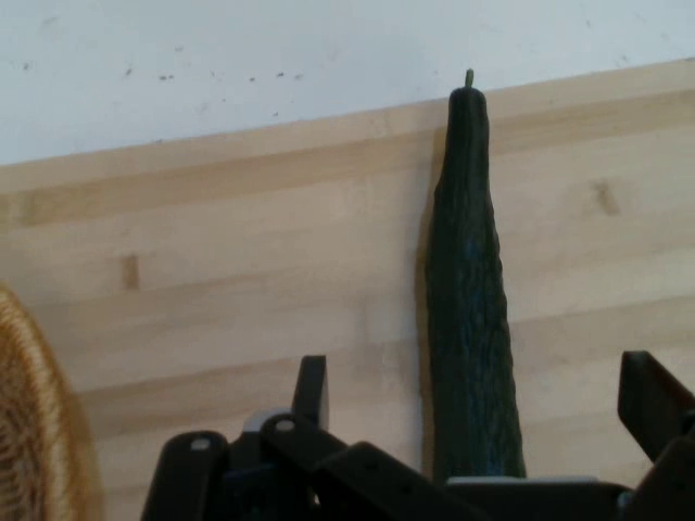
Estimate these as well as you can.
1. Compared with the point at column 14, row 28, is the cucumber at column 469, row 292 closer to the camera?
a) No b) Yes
b)
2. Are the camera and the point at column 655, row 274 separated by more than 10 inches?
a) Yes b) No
a)
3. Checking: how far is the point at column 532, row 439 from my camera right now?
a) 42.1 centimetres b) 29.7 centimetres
b)
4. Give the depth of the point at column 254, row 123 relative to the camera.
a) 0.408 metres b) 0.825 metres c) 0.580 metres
a)
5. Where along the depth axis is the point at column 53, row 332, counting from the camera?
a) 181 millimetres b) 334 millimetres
b)
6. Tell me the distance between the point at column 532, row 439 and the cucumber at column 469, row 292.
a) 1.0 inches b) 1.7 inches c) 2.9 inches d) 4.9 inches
c)
